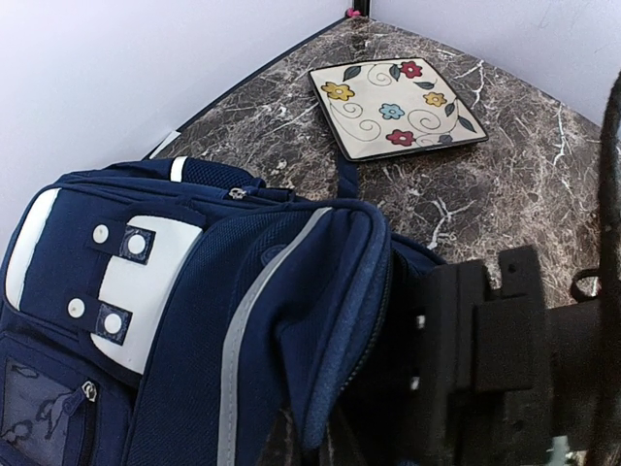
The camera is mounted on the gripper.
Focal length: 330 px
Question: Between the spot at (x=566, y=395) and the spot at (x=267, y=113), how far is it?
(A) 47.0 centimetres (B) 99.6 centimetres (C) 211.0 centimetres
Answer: (A) 47.0 centimetres

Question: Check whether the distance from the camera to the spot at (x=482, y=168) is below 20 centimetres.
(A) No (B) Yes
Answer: (A) No

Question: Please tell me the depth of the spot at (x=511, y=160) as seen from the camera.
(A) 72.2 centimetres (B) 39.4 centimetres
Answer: (B) 39.4 centimetres

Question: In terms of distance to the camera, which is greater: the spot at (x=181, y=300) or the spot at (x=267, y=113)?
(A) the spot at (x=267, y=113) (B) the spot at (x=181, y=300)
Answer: (A) the spot at (x=267, y=113)

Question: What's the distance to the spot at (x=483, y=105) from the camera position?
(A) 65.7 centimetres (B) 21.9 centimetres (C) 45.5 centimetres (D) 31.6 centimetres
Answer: (C) 45.5 centimetres

